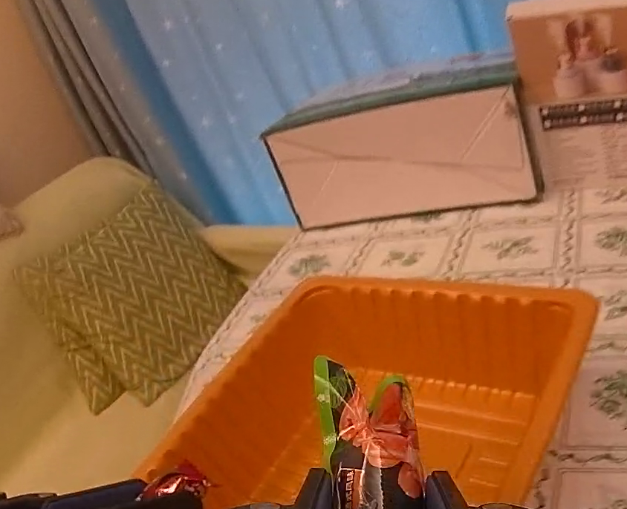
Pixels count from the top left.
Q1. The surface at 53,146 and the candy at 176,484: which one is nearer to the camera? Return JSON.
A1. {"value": "candy at 176,484"}

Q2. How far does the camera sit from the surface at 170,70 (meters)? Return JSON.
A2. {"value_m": 1.234}

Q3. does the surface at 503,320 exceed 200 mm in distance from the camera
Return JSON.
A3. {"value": true}

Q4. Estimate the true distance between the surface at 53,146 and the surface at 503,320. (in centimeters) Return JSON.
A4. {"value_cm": 148.5}

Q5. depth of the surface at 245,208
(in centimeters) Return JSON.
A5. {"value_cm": 138.6}

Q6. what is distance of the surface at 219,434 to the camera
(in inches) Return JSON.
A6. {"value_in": 12.9}

